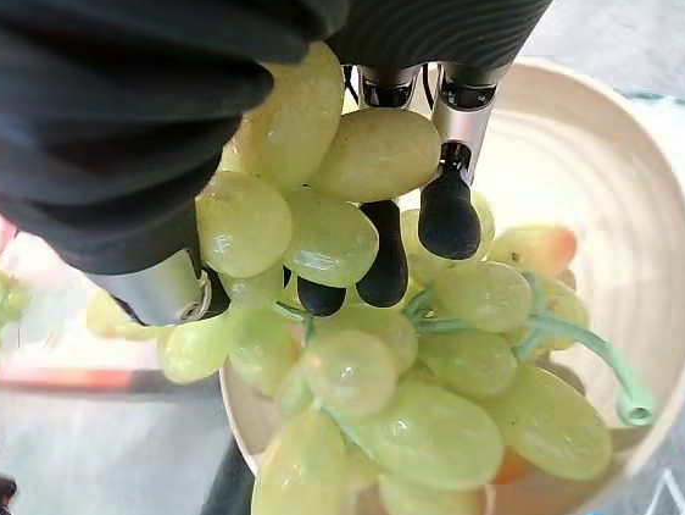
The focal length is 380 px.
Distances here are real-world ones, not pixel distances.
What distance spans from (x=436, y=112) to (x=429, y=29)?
4.5cm

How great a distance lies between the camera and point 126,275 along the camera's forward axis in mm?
69

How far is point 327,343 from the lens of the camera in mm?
93

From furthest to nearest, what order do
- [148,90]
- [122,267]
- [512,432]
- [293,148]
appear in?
[512,432] > [293,148] > [122,267] > [148,90]

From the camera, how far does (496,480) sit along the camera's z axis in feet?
0.413

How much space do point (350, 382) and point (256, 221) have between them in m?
0.040

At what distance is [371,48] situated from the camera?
0.084 meters

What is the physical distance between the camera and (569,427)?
4.42 inches

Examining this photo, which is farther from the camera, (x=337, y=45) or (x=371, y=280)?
(x=371, y=280)

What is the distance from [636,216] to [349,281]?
0.138 m

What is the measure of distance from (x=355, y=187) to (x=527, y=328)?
0.250ft

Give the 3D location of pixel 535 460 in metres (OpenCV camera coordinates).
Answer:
(0.057, 0.060, 0.114)

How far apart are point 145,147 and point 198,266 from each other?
0.036 meters

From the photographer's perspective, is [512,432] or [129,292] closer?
[129,292]

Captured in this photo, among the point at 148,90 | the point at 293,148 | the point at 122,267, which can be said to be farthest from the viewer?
the point at 293,148

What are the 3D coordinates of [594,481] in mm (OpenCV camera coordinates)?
(77, 69, 117)

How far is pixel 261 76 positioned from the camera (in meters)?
0.062

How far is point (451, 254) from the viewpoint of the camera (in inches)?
4.19

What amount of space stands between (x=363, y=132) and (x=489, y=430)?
8.2cm

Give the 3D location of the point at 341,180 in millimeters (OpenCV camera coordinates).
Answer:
(0, -19, 97)

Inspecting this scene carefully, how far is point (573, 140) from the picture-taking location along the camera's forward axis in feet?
0.597

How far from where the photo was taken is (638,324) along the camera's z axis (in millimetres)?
154

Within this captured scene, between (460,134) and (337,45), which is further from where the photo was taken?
(460,134)
